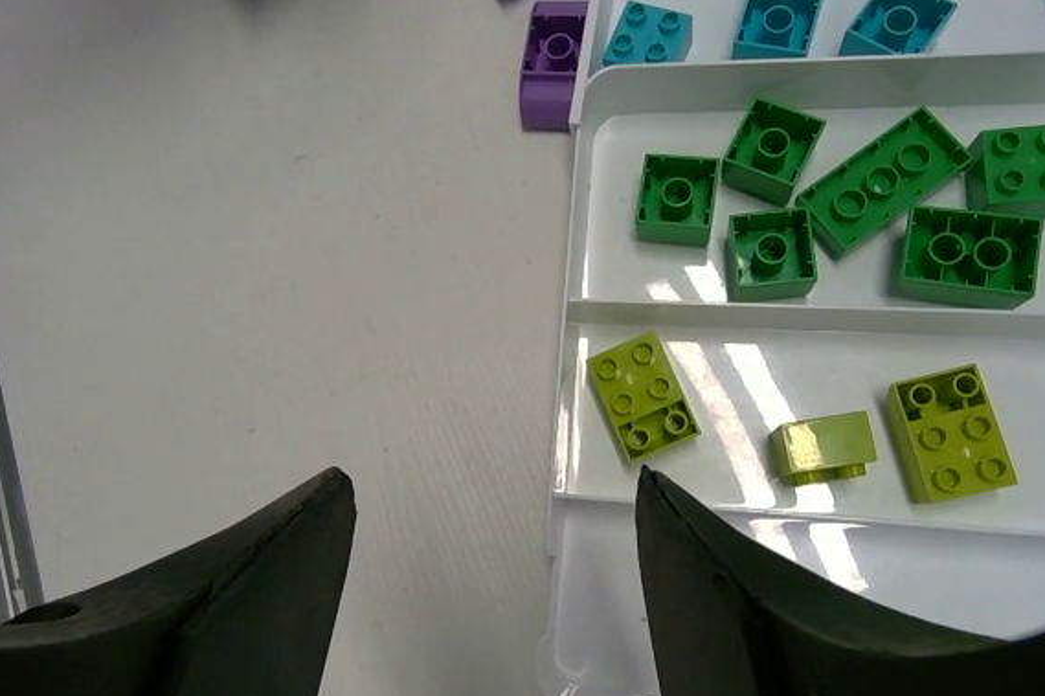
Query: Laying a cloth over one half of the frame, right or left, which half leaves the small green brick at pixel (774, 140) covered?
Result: right
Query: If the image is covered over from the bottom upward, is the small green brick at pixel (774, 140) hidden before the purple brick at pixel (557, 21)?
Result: yes
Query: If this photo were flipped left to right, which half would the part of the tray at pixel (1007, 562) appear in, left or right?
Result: left
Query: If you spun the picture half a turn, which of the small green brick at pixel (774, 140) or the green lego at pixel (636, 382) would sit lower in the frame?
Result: the small green brick
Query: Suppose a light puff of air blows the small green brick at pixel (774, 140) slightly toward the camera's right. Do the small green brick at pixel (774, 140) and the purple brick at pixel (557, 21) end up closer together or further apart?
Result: further apart
